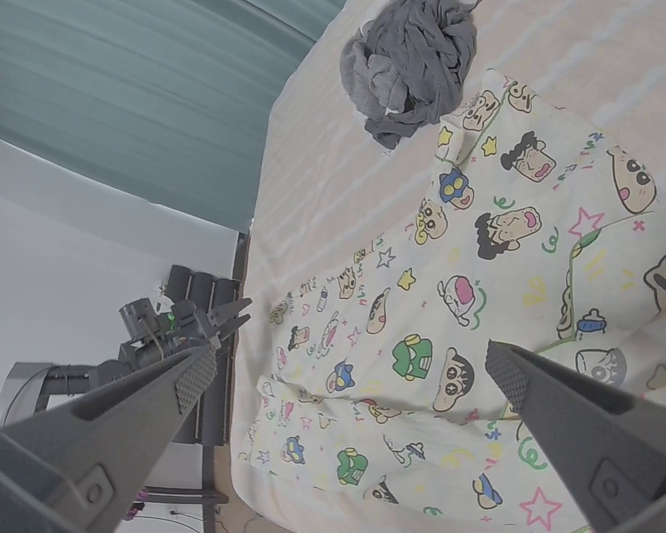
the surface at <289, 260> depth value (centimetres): 59.9
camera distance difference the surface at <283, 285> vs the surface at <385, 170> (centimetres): 19.5
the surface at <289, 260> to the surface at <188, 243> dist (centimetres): 191.5
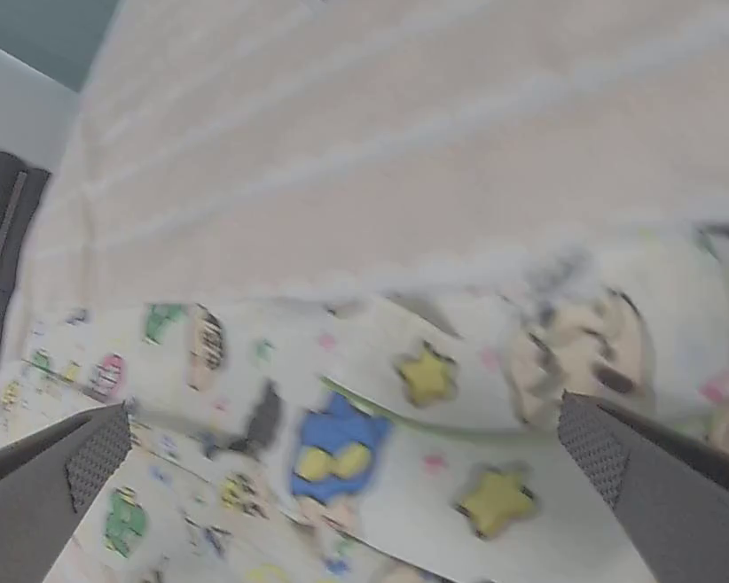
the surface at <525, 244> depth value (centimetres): 18.6
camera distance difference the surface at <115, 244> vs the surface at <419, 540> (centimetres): 26.5
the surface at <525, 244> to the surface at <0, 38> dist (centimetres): 246.2
